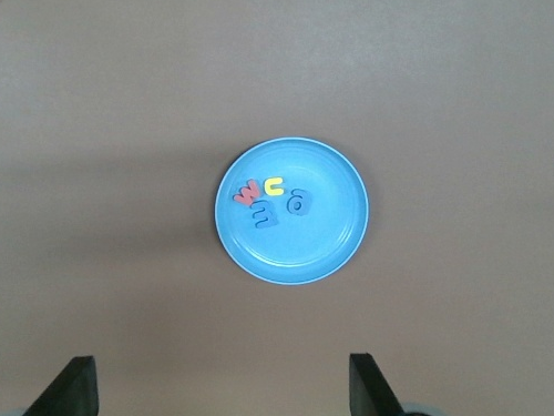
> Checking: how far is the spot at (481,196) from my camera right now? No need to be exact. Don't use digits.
Five hundred eighty millimetres
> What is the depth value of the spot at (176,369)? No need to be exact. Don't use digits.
Six hundred forty millimetres
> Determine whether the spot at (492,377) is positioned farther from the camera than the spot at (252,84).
Yes
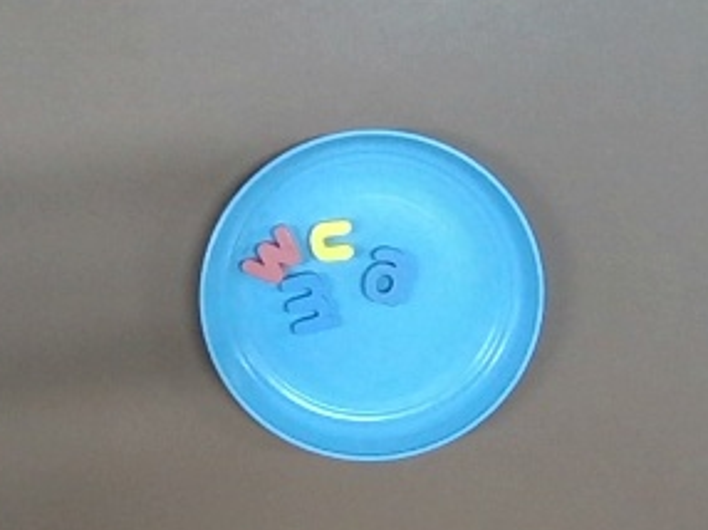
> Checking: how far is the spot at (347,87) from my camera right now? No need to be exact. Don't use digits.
Five hundred forty-eight millimetres
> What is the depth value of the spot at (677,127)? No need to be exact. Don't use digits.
Five hundred sixty-one millimetres
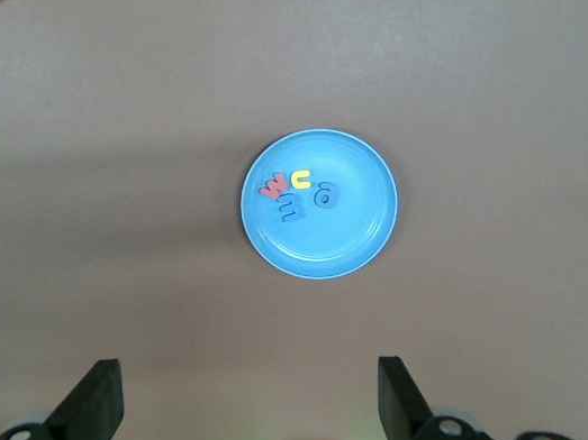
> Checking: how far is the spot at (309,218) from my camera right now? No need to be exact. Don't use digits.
Five hundred seventy-four millimetres
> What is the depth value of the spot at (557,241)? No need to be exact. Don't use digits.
Five hundred ninety-one millimetres
